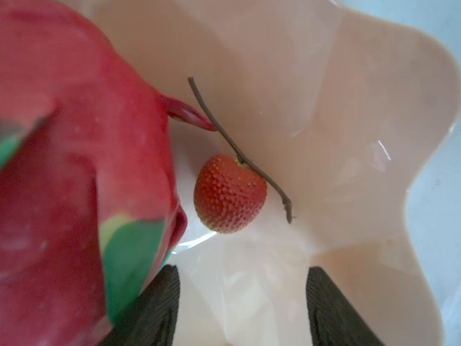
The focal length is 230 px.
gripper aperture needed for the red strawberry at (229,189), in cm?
3.6 centimeters or so.
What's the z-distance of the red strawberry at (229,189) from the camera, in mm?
It's about 112 millimeters away.
